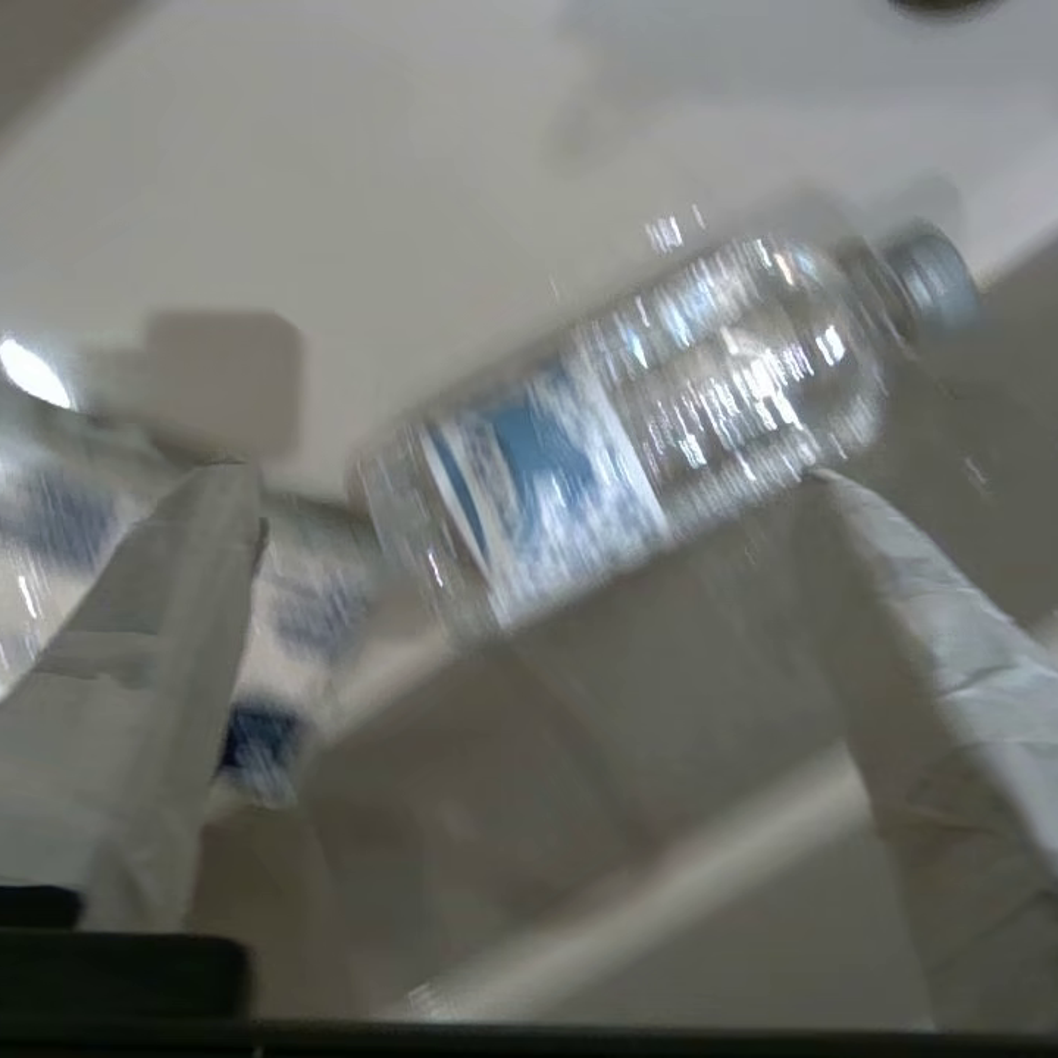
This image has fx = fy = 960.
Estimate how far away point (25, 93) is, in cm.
29.0
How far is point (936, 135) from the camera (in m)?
0.326
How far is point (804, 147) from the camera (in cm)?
32.4
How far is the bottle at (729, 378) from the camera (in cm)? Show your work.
True span: about 19.3 cm
Endpoints: (387, 553), (962, 261)
Apparent span = sqrt((962 - 387)^2 + (553 - 261)^2) = 645 px
Depth = focal length * true span / apparent span = 960 * 19.3 / 645 = 28.7 cm
